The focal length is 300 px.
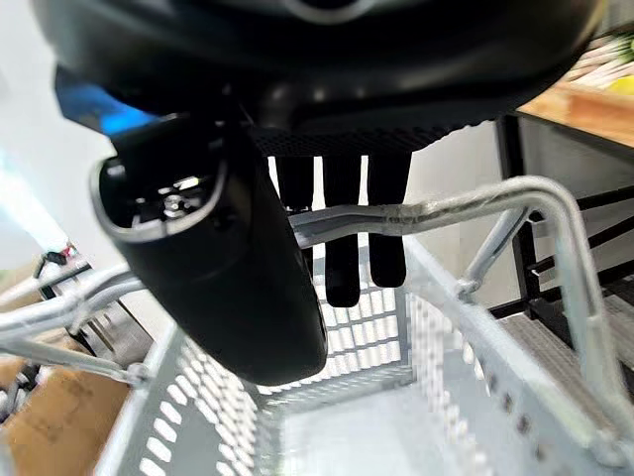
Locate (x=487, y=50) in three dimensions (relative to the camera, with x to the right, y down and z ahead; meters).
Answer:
(0.026, -0.030, 0.046)

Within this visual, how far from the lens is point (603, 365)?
0.356 feet

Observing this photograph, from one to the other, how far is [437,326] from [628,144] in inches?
15.73

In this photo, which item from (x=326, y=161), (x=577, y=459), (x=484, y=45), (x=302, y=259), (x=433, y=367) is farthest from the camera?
(x=433, y=367)

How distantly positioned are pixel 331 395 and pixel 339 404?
0.048 feet

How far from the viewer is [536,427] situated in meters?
0.16

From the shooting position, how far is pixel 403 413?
0.35 m

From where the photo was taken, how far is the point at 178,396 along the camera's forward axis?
0.778 ft

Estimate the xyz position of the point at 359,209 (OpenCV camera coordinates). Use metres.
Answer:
(0.013, -0.011, 0.094)

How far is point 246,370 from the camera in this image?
74 millimetres

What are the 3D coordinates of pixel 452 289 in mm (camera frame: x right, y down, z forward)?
(99, 32, 219)

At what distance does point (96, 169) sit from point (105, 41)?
0.02m

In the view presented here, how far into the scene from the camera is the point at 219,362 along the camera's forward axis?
7.1 centimetres

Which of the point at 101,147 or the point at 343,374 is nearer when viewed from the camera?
the point at 343,374

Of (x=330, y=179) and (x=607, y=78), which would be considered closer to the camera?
(x=330, y=179)

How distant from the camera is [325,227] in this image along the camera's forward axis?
3.59 inches

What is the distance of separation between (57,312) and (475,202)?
0.548ft

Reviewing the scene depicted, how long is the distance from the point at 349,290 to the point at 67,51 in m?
0.11

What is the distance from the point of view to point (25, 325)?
0.12 meters

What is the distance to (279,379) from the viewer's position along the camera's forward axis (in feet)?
0.26

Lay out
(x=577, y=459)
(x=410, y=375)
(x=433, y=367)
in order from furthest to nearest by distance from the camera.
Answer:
(x=410, y=375) > (x=433, y=367) > (x=577, y=459)

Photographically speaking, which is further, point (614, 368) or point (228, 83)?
point (614, 368)

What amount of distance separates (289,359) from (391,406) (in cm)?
34.9
